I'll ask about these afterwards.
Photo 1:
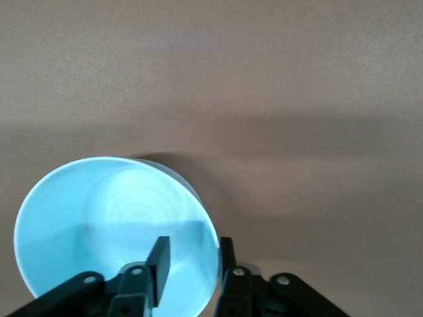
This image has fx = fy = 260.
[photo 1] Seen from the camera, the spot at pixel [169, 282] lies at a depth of 7 inches.
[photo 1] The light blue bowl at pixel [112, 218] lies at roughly 7 inches from the camera.
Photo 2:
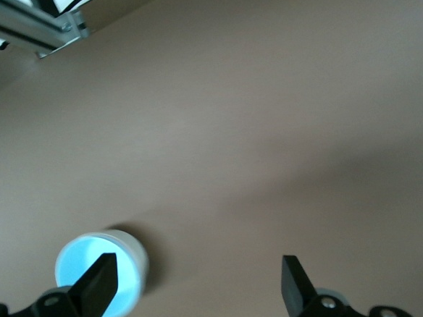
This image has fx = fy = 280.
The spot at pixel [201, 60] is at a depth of 15 inches.
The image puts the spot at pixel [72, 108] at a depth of 17 inches.
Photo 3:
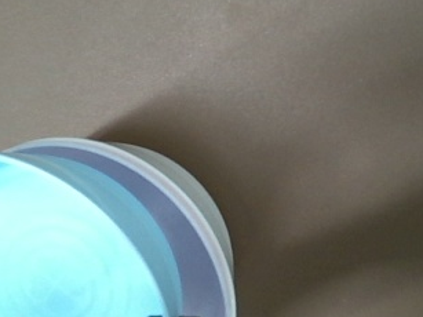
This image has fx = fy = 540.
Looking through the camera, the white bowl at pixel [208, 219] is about 8 inches away.
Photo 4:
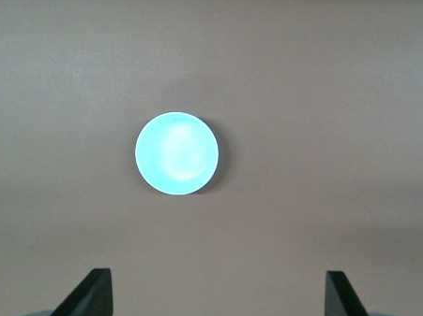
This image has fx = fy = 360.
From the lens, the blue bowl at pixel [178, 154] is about 22 inches away.
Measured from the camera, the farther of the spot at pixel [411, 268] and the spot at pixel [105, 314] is the spot at pixel [411, 268].
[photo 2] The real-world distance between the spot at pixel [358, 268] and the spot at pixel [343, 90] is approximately 10 inches.
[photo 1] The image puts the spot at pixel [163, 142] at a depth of 7 inches.
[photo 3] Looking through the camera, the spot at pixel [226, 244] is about 9 inches away.
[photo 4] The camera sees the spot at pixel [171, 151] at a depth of 22 inches.
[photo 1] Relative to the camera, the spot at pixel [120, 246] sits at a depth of 7 inches.
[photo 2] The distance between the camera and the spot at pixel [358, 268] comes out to 15 inches.
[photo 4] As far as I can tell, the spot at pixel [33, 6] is 23 inches from the camera.
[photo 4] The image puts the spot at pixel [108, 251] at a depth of 24 inches.
